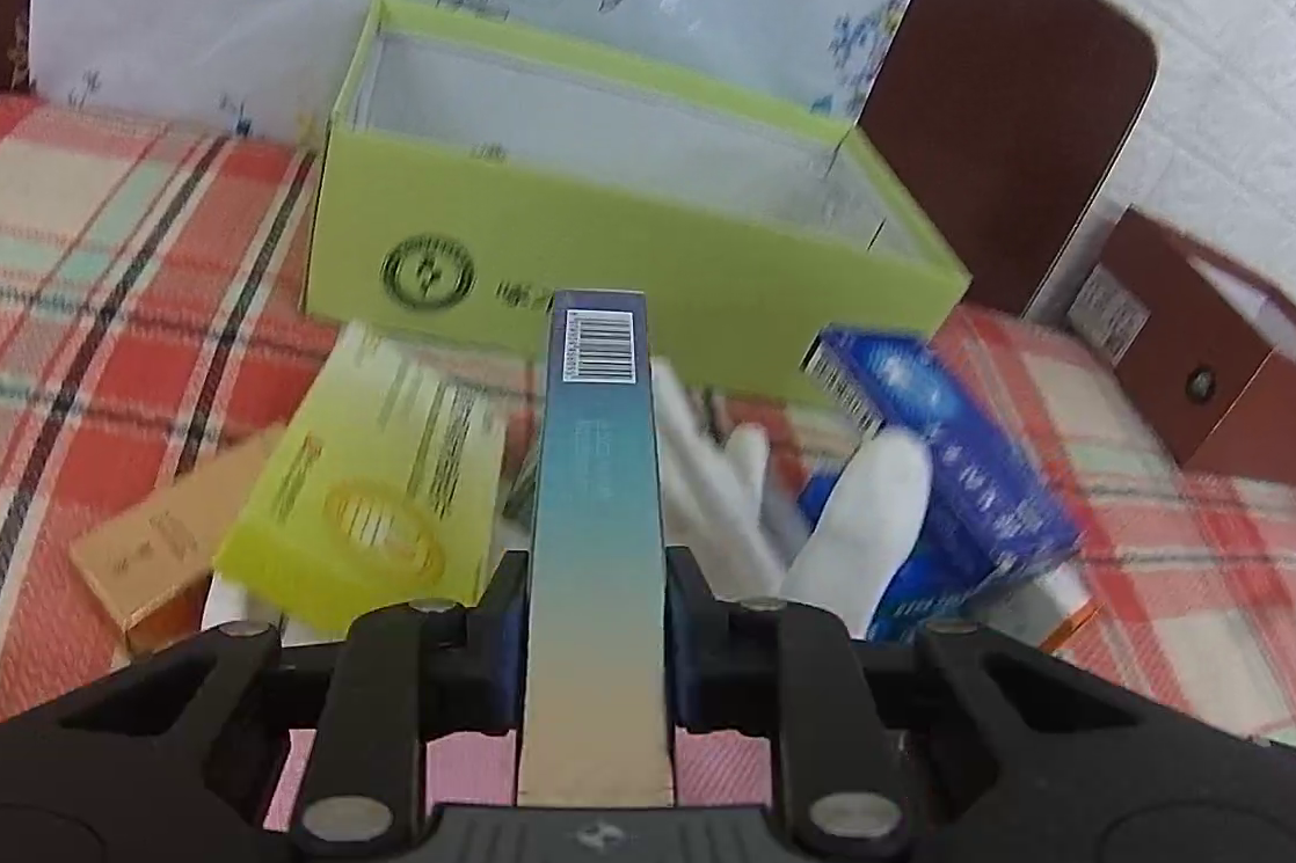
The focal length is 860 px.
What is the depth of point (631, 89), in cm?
44.6
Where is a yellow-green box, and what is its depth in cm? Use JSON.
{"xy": [369, 490], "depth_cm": 22.1}
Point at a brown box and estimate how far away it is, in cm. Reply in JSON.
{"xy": [1238, 374], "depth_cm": 45.3}
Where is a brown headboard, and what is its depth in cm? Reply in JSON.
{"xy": [1006, 96], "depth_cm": 48.8}
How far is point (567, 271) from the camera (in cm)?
33.3
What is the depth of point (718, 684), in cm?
9.6
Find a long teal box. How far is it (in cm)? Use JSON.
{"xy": [595, 490], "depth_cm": 13.2}
